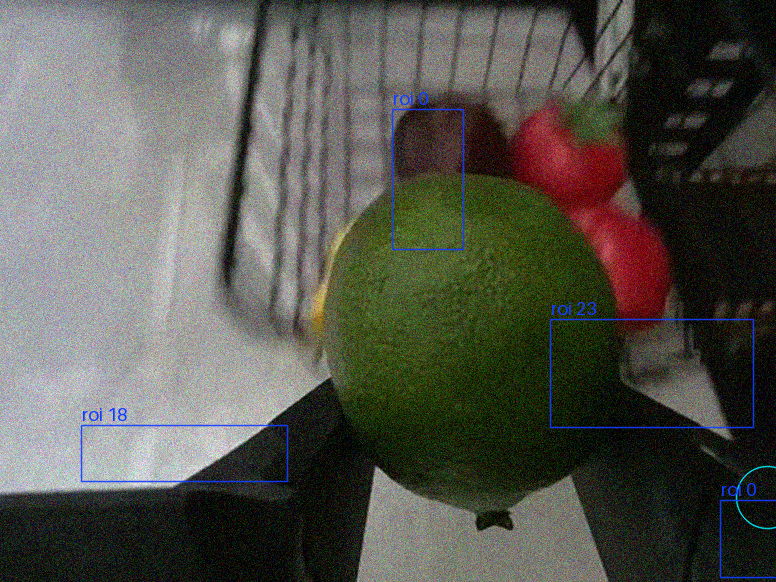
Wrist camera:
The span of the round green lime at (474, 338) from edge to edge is 4 centimetres.
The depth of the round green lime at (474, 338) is 7 centimetres.
